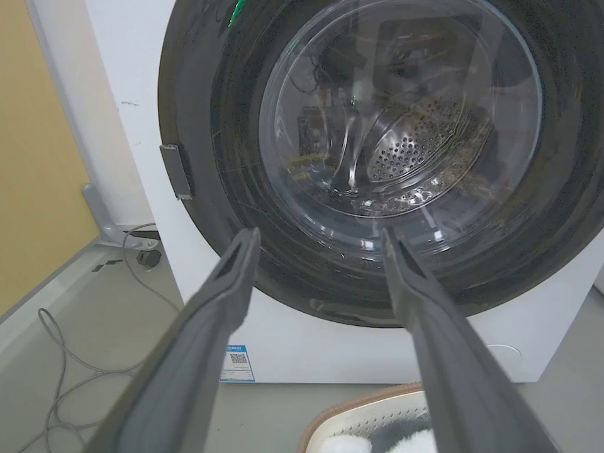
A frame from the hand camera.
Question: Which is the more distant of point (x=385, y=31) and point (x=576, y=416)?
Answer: point (x=576, y=416)

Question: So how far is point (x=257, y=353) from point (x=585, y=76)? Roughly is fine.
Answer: about 57 centimeters

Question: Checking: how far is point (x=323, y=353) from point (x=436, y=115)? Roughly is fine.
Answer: about 41 centimeters

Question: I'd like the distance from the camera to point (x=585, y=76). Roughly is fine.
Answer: about 25 centimeters

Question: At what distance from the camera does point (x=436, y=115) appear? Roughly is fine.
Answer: about 34 centimeters

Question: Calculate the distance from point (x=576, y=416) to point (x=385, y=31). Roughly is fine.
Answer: about 70 centimeters

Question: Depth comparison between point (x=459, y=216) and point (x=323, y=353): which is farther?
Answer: point (x=323, y=353)

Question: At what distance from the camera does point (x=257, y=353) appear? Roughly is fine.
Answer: about 54 centimeters

